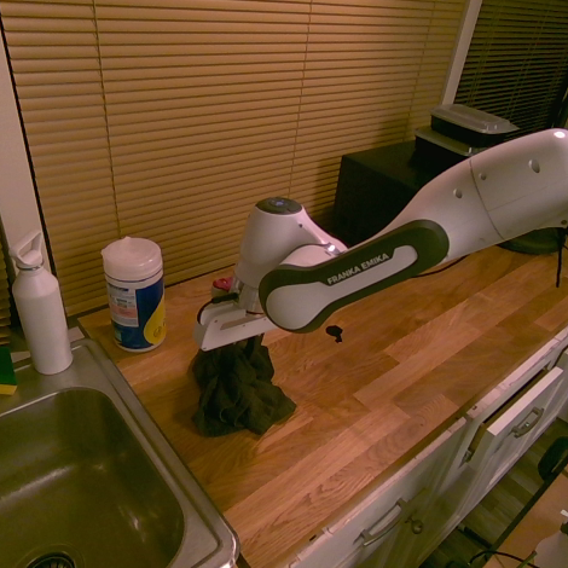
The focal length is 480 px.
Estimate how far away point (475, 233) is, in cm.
56.0
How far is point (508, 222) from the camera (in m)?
0.545
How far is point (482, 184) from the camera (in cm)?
54.2
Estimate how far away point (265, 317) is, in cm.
83.1
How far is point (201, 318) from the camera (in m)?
0.760
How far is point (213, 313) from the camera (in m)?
0.757
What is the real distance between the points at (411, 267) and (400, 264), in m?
0.013
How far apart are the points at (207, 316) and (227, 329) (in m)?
0.047
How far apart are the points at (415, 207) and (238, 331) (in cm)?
36.7
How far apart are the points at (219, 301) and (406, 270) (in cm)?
30.6
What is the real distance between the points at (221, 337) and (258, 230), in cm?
19.9
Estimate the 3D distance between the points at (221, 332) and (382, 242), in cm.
32.7
